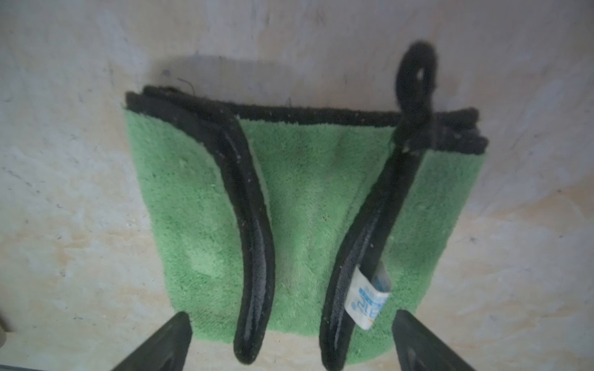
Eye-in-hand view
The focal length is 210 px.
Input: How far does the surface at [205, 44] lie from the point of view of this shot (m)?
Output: 0.094 m
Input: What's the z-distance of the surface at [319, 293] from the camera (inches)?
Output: 5.1 in
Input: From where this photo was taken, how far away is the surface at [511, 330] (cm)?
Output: 16.1 cm
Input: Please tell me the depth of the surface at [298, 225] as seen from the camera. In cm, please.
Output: 11.5 cm
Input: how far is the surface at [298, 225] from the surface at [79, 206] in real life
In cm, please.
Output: 14.5 cm
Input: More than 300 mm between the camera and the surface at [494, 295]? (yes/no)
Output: No
